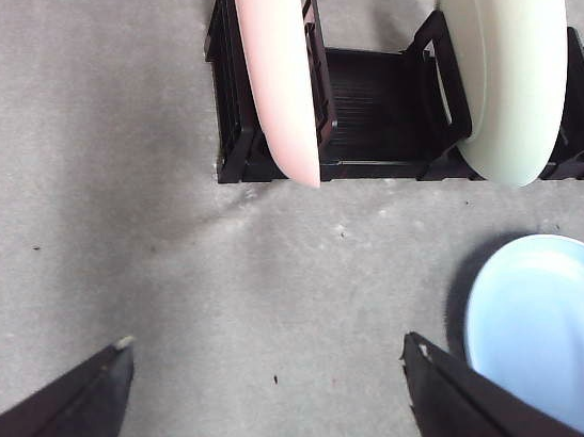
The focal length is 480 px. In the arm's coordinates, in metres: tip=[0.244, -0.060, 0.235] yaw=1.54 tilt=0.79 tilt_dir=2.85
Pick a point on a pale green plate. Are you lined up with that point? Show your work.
Pale green plate: at (506, 74)
Spot straight below the gripper: (188, 404)
Gap right in the image ≈ 0.154 m
Gap up in the image ≈ 0.171 m
Image right, in the arm's axes = (cos(yaw), sin(yaw)) = (cos(1.54), sin(1.54)) = (0.031, 1.000)
Image up, in the arm's axes = (-sin(yaw), cos(yaw)) = (-1.000, 0.031)
Move = gap right × image right + gap up × image up = 0.154 × (0.031, 1.000) + 0.171 × (-1.000, 0.031) = (-0.166, 0.159) m
Target = tip + move = (0.244, -0.060) + (-0.166, 0.159) = (0.078, 0.099) m
Length of the move = √((-0.166)² + 0.159²) = 0.230 m
Lined up (within 0.02 m)? 0.230 ≥ 0.02, so no
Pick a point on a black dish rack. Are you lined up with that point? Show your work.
Black dish rack: at (379, 96)
Spot straight below the gripper: (188, 404)
Gap right in the image ≈ 0.147 m
Gap up in the image ≈ 0.255 m
Image right, in the arm's axes = (cos(yaw), sin(yaw)) = (cos(1.54), sin(1.54)) = (0.031, 1.000)
Image up, in the arm's axes = (-sin(yaw), cos(yaw)) = (-1.000, 0.031)
Move = gap right × image right + gap up × image up = 0.147 × (0.031, 1.000) + 0.255 × (-1.000, 0.031) = (-0.250, 0.155) m
Target = tip + move = (0.244, -0.060) + (-0.250, 0.155) = (-0.006, 0.095) m
Length of the move = √((-0.250)² + 0.155²) = 0.294 m
Lined up (within 0.02 m)? 0.294 ≥ 0.02, so no
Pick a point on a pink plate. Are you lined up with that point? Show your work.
Pink plate: at (277, 74)
Spot straight below the gripper: (188, 404)
Gap right in the image ≈ 0.018 m
Gap up in the image ≈ 0.140 m
Image right, in the arm's axes = (cos(yaw), sin(yaw)) = (cos(1.54), sin(1.54)) = (0.031, 1.000)
Image up, in the arm's axes = (-sin(yaw), cos(yaw)) = (-1.000, 0.031)
Move = gap right × image right + gap up × image up = 0.018 × (0.031, 1.000) + 0.140 × (-1.000, 0.031) = (-0.139, 0.022) m
Target = tip + move = (0.244, -0.060) + (-0.139, 0.022) = (0.105, -0.038) m
Length of the move = √((-0.139)² + 0.022²) = 0.141 m
Lined up (within 0.02 m)? 0.141 ≥ 0.02, so no
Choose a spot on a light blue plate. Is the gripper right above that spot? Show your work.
Light blue plate: at (545, 318)
Spot straight below the gripper: (188, 404)
Gap right in the image ≈ 0.286 m
Gap up in the image ≈ 0.070 m
Image right, in the arm's axes = (cos(yaw), sin(yaw)) = (cos(1.54), sin(1.54)) = (0.031, 1.000)
Image up, in the arm's axes = (-sin(yaw), cos(yaw)) = (-1.000, 0.031)
Move = gap right × image right + gap up × image up = 0.286 × (0.031, 1.000) + 0.070 × (-1.000, 0.031) = (-0.061, 0.288) m
Target = tip + move = (0.244, -0.060) + (-0.061, 0.288) = (0.183, 0.228) m
Length of the move = √((-0.061)² + 0.288²) = 0.294 m
Lined up (within 0.02 m)? 0.294 ≥ 0.02, so no
